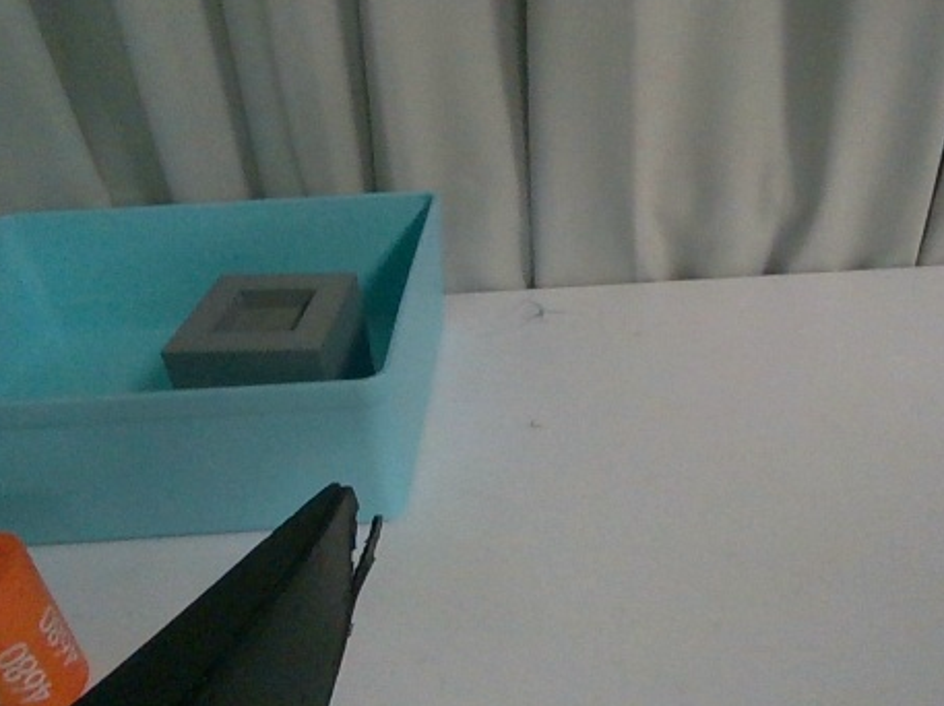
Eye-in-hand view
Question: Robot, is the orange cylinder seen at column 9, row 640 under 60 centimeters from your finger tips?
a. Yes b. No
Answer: a. Yes

